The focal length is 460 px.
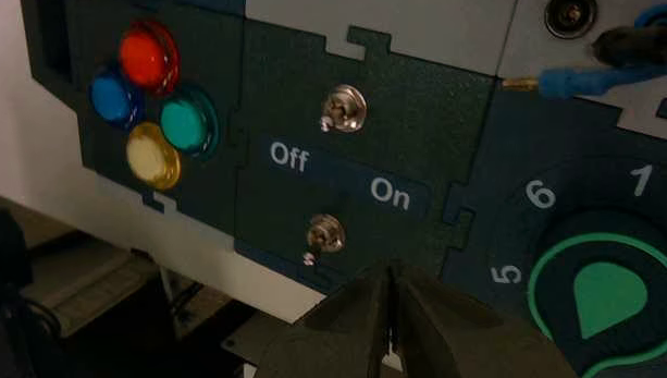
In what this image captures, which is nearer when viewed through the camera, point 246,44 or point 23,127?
point 246,44

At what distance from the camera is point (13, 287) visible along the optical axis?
330 mm

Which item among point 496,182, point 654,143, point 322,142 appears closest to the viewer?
point 654,143

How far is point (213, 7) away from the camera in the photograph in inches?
7.32

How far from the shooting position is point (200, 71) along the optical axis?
0.200 metres

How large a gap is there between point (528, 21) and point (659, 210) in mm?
65

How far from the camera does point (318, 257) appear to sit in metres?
0.199

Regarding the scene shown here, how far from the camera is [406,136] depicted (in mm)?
159

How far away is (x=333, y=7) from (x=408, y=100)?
41 mm

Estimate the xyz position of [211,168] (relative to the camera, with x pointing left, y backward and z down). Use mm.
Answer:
(56, -218, -9)

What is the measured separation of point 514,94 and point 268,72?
9.3 cm

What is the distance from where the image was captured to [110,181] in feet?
0.870

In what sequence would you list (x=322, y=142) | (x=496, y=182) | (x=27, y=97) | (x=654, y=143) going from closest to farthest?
(x=654, y=143)
(x=496, y=182)
(x=322, y=142)
(x=27, y=97)

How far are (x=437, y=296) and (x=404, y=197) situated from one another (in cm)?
6.7

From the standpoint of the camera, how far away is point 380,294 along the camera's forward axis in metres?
0.111

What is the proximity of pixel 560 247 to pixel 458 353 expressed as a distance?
6.3cm

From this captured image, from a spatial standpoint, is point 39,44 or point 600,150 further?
point 39,44

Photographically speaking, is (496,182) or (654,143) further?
(496,182)

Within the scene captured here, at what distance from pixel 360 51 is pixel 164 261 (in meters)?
0.310

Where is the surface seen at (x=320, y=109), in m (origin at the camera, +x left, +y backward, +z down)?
(0.004, -0.174, -0.030)

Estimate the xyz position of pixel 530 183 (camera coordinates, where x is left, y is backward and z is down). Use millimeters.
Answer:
(-62, -142, -2)

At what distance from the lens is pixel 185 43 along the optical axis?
0.200 metres

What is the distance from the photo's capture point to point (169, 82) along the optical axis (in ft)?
0.686
